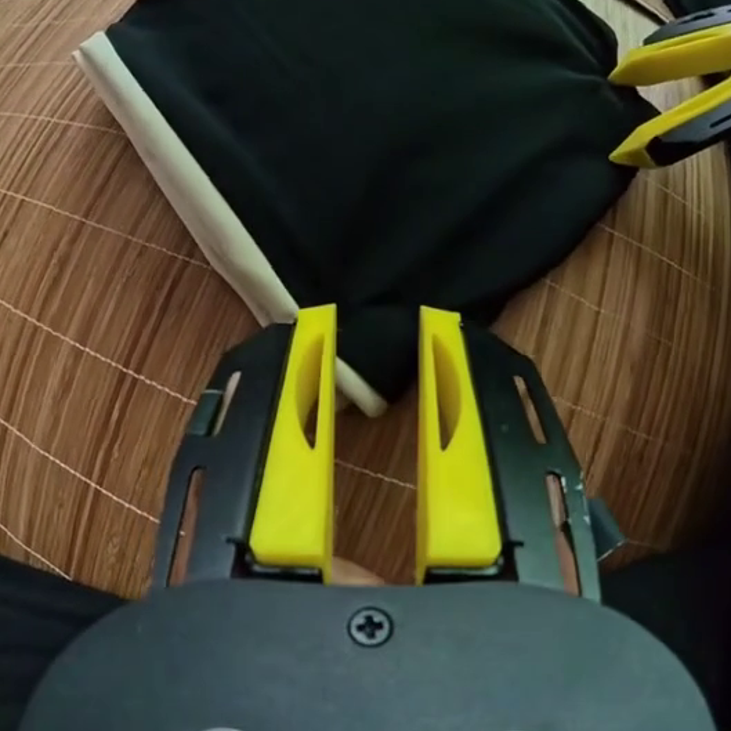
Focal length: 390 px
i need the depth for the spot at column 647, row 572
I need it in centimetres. The spot at column 647, row 572 sits about 20.6 centimetres away.
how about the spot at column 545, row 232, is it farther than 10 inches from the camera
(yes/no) no
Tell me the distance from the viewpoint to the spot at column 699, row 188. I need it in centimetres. It's roughly 23.0 centimetres from the lens.
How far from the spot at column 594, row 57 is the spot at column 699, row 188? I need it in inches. 5.6 inches
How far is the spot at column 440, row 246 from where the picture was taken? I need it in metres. Close to 0.185 metres.
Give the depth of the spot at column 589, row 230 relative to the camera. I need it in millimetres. The depth is 210 millimetres.
